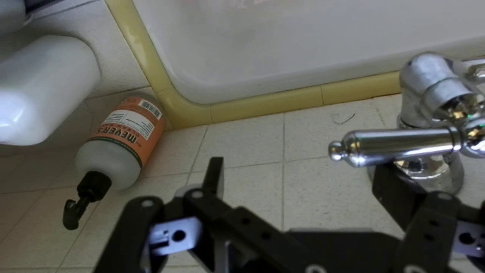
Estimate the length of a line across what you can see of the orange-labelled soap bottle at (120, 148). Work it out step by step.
True size ≈ 17.1 cm
Edge pixels: (62, 217), (158, 105)
Apparent size = √((158 - 62)² + (217 - 105)²) = 148 px
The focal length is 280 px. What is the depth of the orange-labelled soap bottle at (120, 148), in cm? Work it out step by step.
Distance from the camera = focal length × true size / apparent size = 280 × 17.1 / 148 = 32.4 cm
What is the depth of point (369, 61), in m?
0.341
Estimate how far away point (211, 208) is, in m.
0.103
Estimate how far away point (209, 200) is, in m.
0.111
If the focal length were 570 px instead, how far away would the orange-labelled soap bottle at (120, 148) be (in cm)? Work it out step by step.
Distance from the camera = focal length × true size / apparent size = 570 × 17.1 / 148 = 65.9 cm
